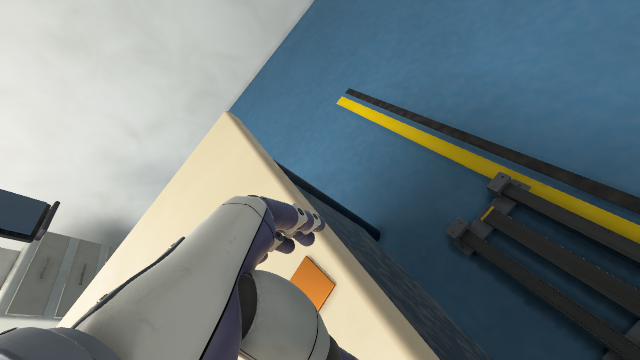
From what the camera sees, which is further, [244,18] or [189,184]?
[244,18]

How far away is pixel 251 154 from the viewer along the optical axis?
0.461 metres

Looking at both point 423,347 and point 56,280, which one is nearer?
point 423,347

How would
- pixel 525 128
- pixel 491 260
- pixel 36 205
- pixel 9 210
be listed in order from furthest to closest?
pixel 36 205, pixel 9 210, pixel 525 128, pixel 491 260

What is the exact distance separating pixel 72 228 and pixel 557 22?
4.168 m

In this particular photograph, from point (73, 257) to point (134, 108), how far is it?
1.431m

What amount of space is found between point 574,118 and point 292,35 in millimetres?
2616

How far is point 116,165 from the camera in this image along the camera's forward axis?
8.870 ft

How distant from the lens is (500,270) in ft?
2.695

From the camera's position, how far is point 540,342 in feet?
2.298

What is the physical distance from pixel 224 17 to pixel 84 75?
1.333 metres

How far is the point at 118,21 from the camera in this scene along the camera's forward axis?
86.84 inches

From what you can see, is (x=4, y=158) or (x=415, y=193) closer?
(x=415, y=193)

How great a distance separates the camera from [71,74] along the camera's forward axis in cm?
222.1

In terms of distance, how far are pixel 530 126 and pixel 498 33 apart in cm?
55.9

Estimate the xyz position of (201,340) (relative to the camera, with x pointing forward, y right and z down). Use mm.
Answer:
(67, -30, 41)

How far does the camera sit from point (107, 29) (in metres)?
2.197

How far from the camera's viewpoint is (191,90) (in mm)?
2708

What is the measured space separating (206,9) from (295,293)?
120.44 inches

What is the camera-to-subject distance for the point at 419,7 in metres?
1.670

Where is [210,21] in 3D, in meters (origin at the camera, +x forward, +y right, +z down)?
(2.509, -1.054, -1.525)

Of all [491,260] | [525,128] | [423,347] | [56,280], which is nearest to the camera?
[423,347]

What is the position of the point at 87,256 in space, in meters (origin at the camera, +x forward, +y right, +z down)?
(2.333, -2.080, 0.684)
